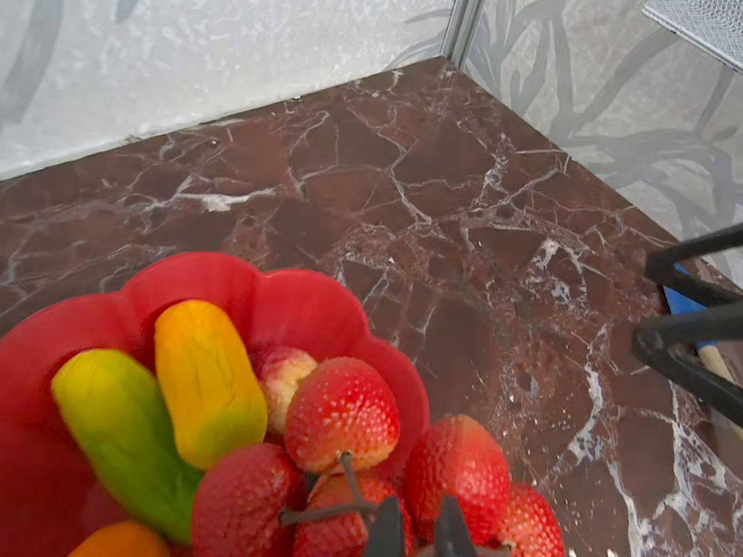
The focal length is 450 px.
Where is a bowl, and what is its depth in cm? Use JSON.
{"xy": [2, 498], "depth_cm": 22.1}
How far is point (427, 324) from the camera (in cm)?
39.3
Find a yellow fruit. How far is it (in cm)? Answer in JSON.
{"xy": [215, 399], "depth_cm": 23.2}
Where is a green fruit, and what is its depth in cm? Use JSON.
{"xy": [104, 388], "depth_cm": 24.0}
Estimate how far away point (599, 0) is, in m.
0.578
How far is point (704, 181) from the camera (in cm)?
57.8
